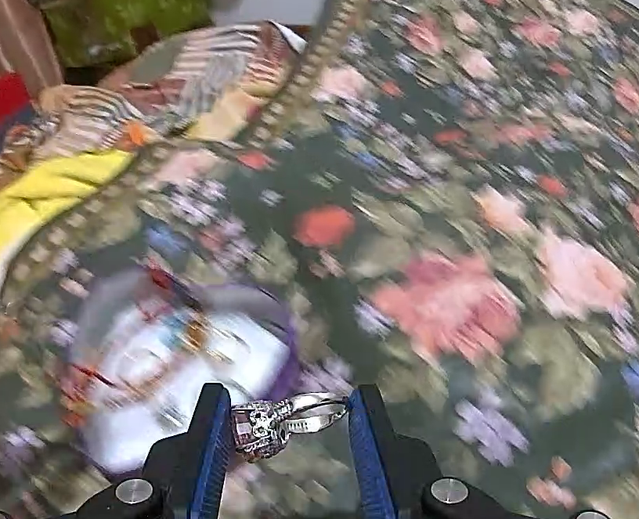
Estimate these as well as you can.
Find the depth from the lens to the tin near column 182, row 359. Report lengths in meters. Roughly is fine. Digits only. 0.19
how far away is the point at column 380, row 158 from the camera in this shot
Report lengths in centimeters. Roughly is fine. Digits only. 31
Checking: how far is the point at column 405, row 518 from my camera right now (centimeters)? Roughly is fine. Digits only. 7
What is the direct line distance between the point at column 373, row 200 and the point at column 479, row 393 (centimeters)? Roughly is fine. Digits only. 12
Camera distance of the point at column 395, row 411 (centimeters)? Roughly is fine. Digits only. 18
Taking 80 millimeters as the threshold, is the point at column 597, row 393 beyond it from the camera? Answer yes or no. Yes.
